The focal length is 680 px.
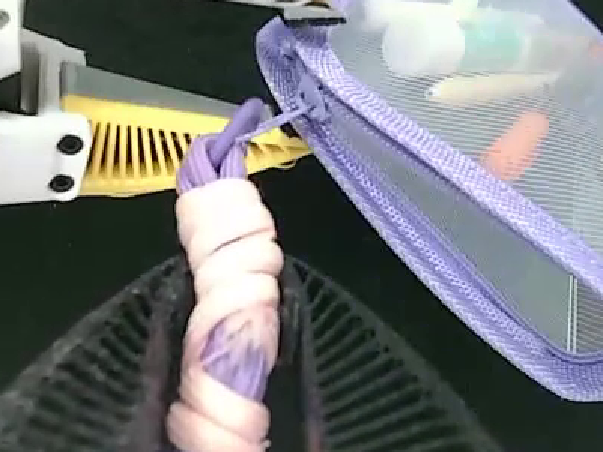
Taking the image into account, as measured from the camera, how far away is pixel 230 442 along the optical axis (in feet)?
0.37

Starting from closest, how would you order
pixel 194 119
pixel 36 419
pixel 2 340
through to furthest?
pixel 36 419 < pixel 194 119 < pixel 2 340

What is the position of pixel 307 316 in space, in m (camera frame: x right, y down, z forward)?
(0.001, 0.015, 0.118)

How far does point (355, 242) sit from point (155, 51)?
0.392 feet

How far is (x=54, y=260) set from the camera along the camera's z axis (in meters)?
0.28

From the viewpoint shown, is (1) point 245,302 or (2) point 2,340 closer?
(1) point 245,302

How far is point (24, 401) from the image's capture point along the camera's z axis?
91 millimetres

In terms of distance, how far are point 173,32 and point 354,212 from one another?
0.11m

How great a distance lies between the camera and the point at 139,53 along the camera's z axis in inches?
11.10

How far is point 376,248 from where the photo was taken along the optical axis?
0.30 m

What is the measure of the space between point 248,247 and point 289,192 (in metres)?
0.17

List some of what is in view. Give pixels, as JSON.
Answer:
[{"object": "pouch", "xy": [510, 195]}, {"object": "stationery", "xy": [426, 44]}]

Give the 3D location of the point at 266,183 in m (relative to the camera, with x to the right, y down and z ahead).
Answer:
(-0.015, -0.018, 0.294)

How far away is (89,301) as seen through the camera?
28.1 cm

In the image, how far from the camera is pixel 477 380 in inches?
12.38

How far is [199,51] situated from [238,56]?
1.7 centimetres

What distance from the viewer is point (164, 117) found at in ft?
0.53

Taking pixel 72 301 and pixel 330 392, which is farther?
pixel 72 301
